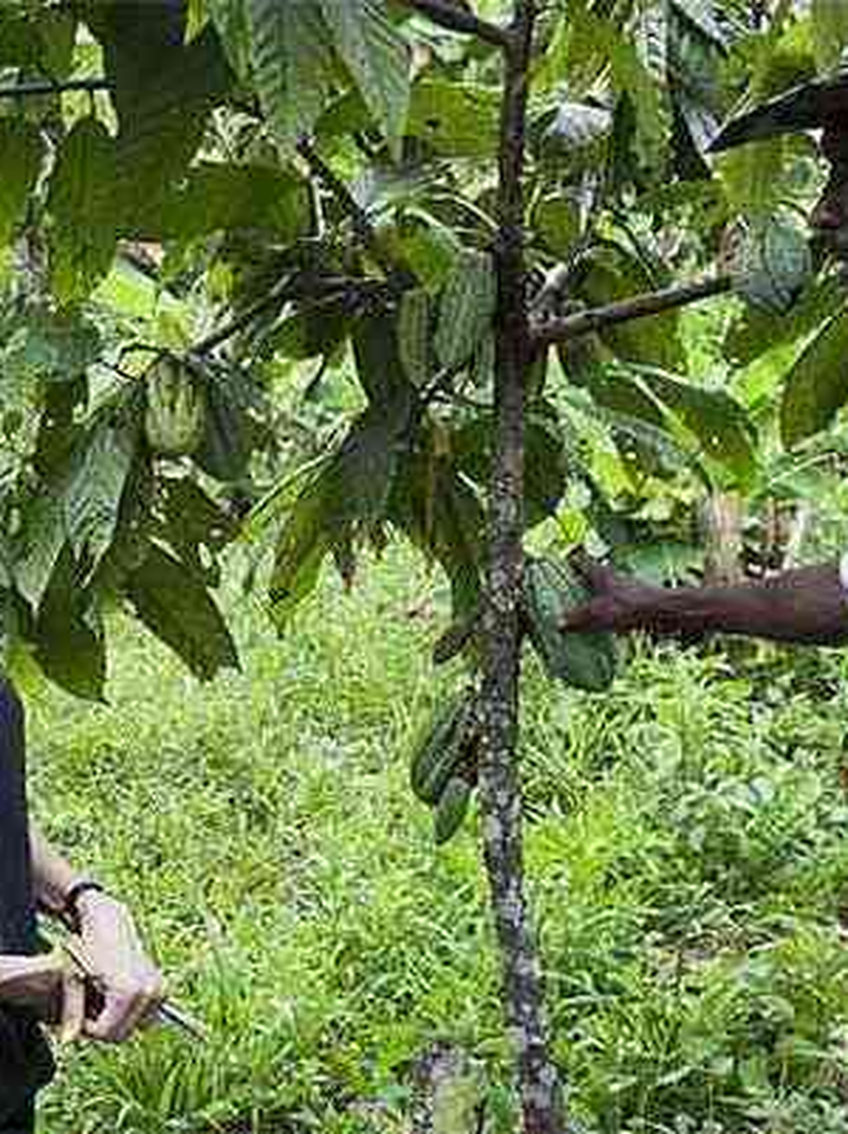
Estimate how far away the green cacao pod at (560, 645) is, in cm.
235.9
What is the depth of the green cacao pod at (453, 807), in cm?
249.0
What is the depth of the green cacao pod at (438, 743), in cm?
245.3
